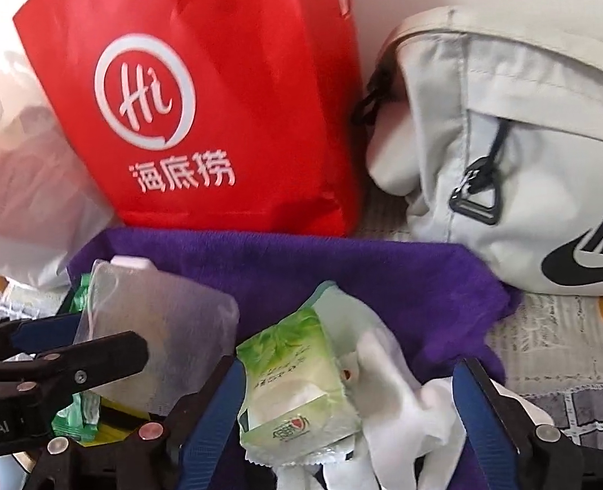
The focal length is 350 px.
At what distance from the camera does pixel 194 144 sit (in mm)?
217

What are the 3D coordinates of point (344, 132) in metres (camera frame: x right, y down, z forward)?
(0.027, -0.076, 0.223)

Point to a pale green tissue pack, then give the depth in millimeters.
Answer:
[292, 384], 156 millimeters

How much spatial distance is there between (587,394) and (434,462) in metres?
0.123

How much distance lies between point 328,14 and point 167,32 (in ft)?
0.308

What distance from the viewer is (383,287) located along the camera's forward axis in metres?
0.220

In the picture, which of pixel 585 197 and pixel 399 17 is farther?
pixel 399 17

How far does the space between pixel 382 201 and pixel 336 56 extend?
0.139 m

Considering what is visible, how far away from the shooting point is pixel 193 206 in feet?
0.860

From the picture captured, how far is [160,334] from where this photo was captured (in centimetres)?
19.7

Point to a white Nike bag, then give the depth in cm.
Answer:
(568, 159), 14.2 cm

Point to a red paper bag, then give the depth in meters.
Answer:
(208, 85), 0.184 meters

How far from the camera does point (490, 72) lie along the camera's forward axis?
0.483 ft

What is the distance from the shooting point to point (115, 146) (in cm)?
23.6

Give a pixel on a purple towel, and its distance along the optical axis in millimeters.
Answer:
[343, 272], 233 millimeters

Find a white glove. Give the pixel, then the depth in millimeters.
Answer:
(399, 429), 118 millimeters

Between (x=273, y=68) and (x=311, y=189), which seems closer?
(x=273, y=68)

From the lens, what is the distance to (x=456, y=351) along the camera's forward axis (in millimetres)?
165

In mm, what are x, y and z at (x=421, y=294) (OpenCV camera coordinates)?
(74, 30, 206)

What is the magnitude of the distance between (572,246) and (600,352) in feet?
0.269

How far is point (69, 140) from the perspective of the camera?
24.8 cm
